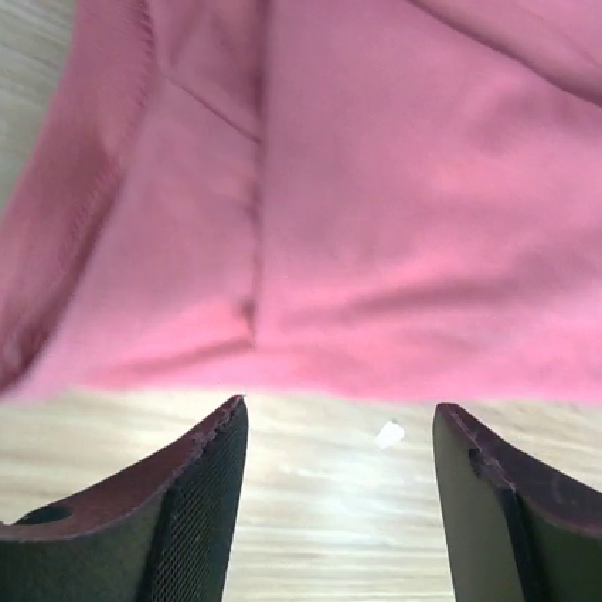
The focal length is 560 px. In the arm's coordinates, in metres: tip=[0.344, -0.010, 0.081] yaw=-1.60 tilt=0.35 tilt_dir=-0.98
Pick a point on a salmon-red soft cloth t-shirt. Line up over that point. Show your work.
Salmon-red soft cloth t-shirt: at (366, 199)
Spot straight below the gripper: (298, 296)
Gap right in the image ≈ 0.026 m
Gap up in the image ≈ 0.031 m
Image right, in the arm's axes = (cos(yaw), sin(yaw)) = (cos(-1.60), sin(-1.60)) = (-0.029, -1.000)
Image up, in the arm's axes = (-sin(yaw), cos(yaw)) = (1.000, -0.029)
Move = gap right · image right + gap up · image up = 0.026 · (-0.029, -1.000) + 0.031 · (1.000, -0.029) = (0.030, -0.027) m
Target = tip + move = (0.344, -0.010) + (0.030, -0.027) = (0.374, -0.037) m
Length of the move = √(0.030² + (-0.027)²) = 0.040 m
Lined up before moving (within 0.02 m)? 0.040 ≥ 0.02, so no
